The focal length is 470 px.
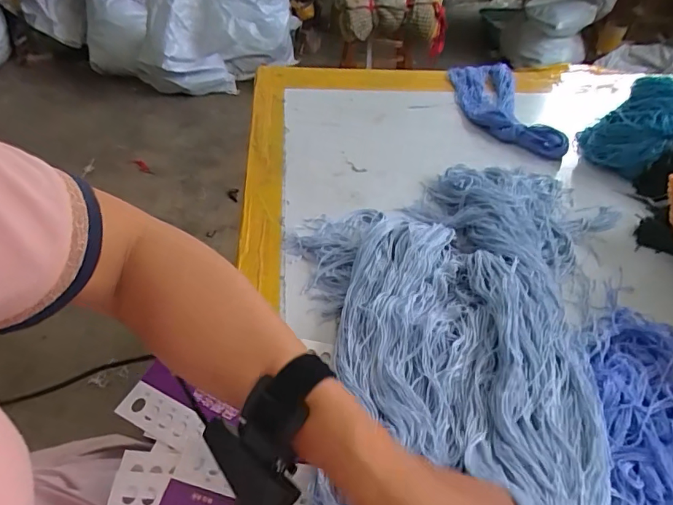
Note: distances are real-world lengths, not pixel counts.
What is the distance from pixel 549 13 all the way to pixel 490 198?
2.11 m

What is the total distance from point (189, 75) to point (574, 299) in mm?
1818

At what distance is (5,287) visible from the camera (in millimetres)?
221

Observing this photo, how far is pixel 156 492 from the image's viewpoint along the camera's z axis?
327 millimetres

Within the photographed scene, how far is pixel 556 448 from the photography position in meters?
0.34

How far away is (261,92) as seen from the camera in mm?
751

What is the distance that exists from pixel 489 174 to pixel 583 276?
0.575ft

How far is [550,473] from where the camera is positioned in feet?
1.07

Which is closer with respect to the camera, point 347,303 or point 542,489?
point 542,489

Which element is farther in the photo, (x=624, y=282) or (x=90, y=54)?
(x=90, y=54)

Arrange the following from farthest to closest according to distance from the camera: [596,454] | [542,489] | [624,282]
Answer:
[624,282] > [596,454] > [542,489]

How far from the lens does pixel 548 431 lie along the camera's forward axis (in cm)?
34.7

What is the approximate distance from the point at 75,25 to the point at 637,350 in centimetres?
256.7

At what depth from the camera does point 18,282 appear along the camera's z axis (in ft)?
0.74

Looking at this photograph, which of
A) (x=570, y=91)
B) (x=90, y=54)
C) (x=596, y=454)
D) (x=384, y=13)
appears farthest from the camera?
(x=90, y=54)

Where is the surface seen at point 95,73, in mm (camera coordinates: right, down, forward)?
(-1142, -847, 2188)

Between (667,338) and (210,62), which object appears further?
(210,62)

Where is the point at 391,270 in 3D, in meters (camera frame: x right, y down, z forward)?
(0.053, 0.017, 0.460)

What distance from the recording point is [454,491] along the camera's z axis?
0.26 metres

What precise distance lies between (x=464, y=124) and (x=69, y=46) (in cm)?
219.8

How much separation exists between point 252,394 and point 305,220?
0.970ft

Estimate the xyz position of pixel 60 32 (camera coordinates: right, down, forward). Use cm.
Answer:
(-124.0, -98.8, 206.9)

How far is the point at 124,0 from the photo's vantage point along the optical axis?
2.08 meters
